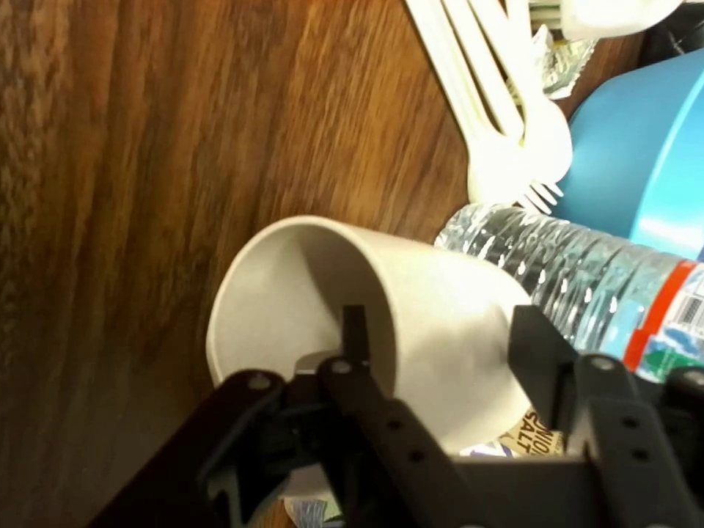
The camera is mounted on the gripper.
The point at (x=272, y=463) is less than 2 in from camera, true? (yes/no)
no

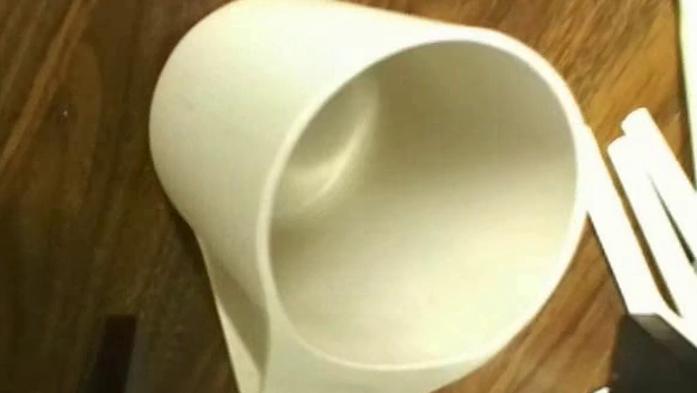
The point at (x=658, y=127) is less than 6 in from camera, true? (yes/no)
no

